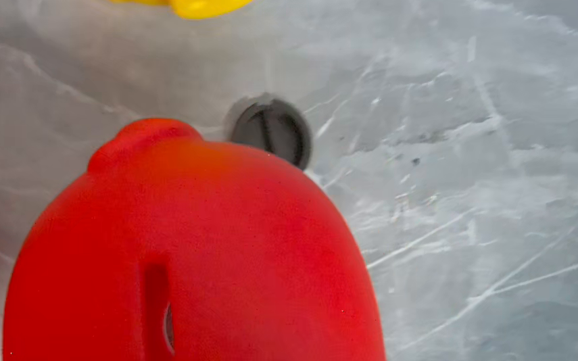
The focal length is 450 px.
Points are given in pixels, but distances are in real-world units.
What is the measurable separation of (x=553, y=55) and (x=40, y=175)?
0.849 ft

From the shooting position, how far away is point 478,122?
25.5 centimetres

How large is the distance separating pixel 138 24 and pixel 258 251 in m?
0.147

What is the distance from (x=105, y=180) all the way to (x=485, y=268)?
204mm

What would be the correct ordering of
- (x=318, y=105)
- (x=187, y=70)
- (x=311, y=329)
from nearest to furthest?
(x=311, y=329)
(x=187, y=70)
(x=318, y=105)

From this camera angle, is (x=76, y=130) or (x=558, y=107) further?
(x=558, y=107)

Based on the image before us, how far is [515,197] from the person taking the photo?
10.07 inches

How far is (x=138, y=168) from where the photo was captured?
0.096 metres

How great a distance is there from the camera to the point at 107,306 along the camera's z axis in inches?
3.17

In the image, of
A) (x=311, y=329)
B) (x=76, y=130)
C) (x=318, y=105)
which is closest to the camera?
(x=311, y=329)

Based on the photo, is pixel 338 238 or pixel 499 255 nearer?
pixel 338 238

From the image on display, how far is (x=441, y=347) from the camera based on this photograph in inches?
9.01

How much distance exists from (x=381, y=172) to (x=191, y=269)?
16.0cm

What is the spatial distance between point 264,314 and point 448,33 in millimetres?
207

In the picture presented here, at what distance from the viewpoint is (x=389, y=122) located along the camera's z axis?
0.237 meters

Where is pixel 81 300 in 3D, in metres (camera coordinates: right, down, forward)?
(-0.041, 0.022, 0.081)

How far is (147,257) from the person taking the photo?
8.4 centimetres

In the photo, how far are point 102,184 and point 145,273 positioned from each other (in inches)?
0.91

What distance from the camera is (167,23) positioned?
0.671 feet

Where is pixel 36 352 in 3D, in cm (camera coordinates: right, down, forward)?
(-5.1, 3.2, 8.0)

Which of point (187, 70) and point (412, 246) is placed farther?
point (412, 246)

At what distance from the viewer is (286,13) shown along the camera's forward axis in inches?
8.91

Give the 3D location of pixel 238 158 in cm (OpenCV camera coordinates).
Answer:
(-1.2, -0.4, 10.5)
